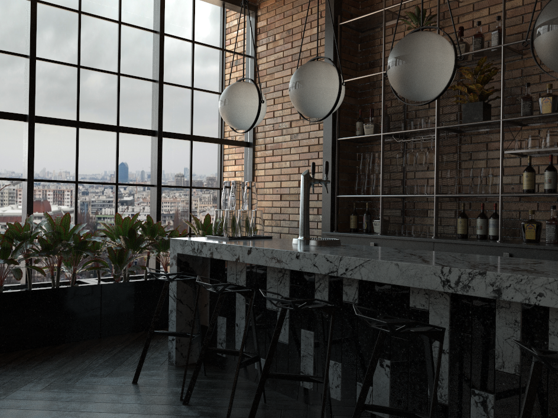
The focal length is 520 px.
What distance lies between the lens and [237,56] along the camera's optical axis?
19.9 ft

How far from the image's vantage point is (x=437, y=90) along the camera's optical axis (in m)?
2.52

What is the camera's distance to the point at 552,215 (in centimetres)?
382

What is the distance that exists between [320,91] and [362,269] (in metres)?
1.12

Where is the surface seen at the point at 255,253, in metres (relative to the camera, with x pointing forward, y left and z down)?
(3.03, 0.14, 0.26)

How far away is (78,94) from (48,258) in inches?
60.1

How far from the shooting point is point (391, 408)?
216 cm

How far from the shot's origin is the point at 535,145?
3.83 metres

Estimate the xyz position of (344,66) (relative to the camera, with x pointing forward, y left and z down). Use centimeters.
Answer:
(534, -67, -146)

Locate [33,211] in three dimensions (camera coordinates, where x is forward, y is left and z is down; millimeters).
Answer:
(4631, 2158, 23)

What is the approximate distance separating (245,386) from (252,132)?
3480 millimetres

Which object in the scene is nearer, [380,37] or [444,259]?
[444,259]

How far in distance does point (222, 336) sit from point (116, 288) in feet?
4.52

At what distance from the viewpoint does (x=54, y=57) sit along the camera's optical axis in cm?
473

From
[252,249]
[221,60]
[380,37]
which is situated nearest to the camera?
[252,249]

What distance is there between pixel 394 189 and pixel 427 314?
2.67m

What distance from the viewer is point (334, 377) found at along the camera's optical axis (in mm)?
2834

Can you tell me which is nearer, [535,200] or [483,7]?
[535,200]

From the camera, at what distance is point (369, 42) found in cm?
539

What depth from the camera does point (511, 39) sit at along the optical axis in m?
4.29

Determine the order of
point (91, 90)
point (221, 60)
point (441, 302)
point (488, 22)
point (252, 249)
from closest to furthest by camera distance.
point (441, 302), point (252, 249), point (488, 22), point (91, 90), point (221, 60)

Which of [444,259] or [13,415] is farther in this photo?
[13,415]

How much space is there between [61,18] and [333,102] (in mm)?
3064
